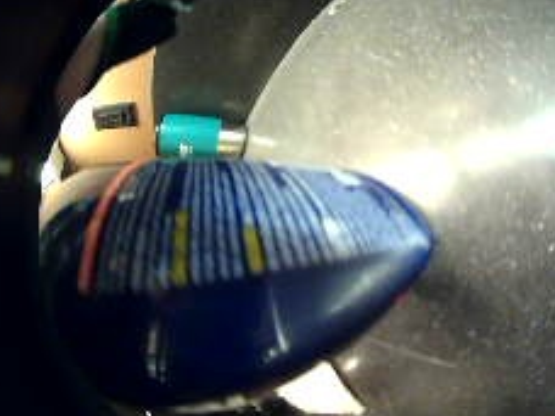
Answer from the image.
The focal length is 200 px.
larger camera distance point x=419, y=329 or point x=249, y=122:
point x=249, y=122
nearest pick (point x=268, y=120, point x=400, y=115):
point x=400, y=115
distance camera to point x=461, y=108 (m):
0.06
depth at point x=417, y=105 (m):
0.09
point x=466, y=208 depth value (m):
0.06
